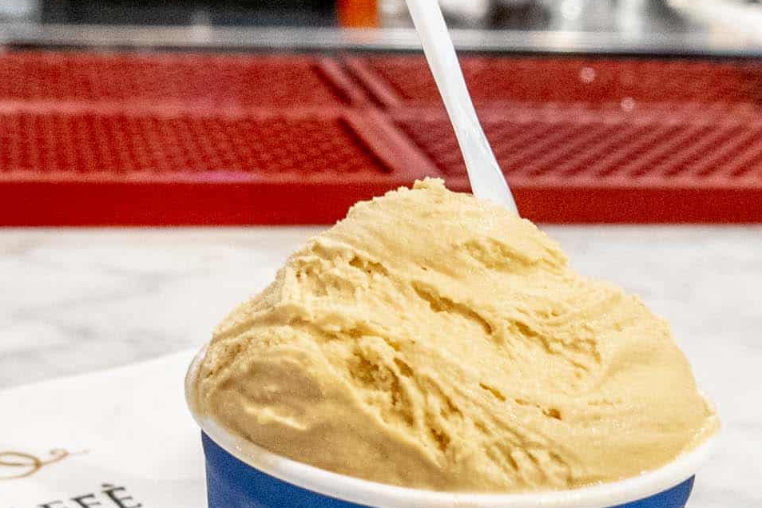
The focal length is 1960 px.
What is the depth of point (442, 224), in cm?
36.4
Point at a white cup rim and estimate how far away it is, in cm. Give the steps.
Position in the image: (443, 498)
Edge pixels: (199, 426), (688, 478)
Size in the image = √((688 - 199)² + (478 - 426)²) = 492 px
Actual size ≈ 8.3 cm
Distance = focal length × actual size / size in the image = 1960 × 8.3 / 492 = 33.1 cm
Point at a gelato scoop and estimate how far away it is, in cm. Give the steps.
Position in the image: (450, 357)
Edge pixels: (215, 333), (699, 390)
Size in the image = √((699 - 215)² + (390 - 333)²) = 487 px
Actual size ≈ 8.8 cm
Distance = focal length × actual size / size in the image = 1960 × 8.8 / 487 = 35.4 cm
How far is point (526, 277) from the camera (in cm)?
36.8
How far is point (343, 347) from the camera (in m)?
0.352
